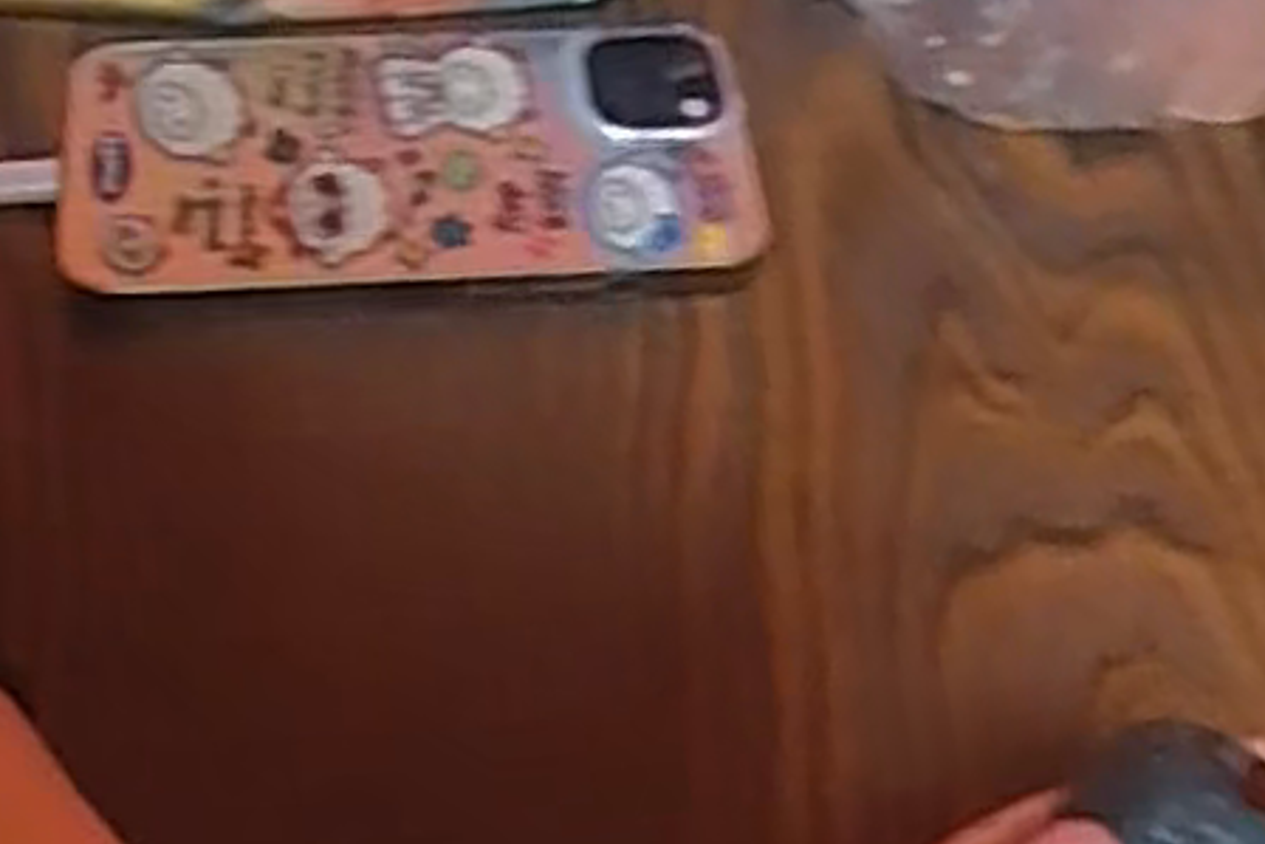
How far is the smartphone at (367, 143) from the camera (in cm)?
41.6
